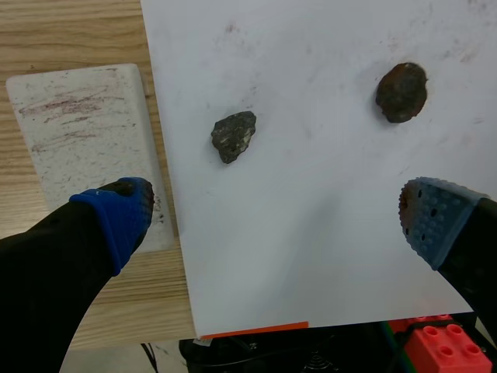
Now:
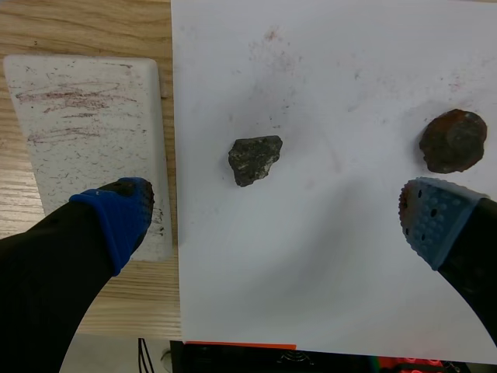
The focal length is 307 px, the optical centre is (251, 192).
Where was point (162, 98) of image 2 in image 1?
[146, 96]
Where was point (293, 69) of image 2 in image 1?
[254, 53]
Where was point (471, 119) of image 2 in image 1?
[410, 67]
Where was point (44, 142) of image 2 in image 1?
[47, 150]
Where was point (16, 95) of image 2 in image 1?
[19, 111]
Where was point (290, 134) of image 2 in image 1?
[262, 111]
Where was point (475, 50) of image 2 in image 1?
[401, 14]
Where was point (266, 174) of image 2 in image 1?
[247, 146]
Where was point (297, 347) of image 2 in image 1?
[309, 325]
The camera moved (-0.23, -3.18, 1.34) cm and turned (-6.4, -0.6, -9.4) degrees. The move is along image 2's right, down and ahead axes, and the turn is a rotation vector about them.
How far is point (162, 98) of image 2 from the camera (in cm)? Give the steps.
Match in image 1: (146, 96)
Lens distortion: small
Without the rotation = (146, 96) rotated by (6.4, 0.6, 9.4) degrees = (166, 41)
Disparity in y = 41 - 98 = -57 px
Pixels from centre = 41 - 192 = -151 px
Depth = (focal length × move down - pixels from centre × move ahead) / disparity = (307 × (-3.18) - (-151) × 1.34) / (-57) = (-976.26 - (-202.34)) / (-57) = -773.92 / (-57) = 13.6 cm
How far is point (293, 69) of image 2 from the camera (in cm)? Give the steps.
Match in image 1: (254, 53)
Lens distortion: small
Without the rotation = (254, 53) rotated by (6.4, 0.6, 9.4) degrees = (284, 12)
Disparity in y = 12 - 69 = -57 px
Pixels from centre = 12 - 192 = -180 px
Depth = (focal length × move down - pixels from centre × move ahead) / disparity = (307 × (-3.18) - (-180) × 1.34) / (-57) = (-976.26 - (-241.2)) / (-57) = -735.06 / (-57) = 12.9 cm
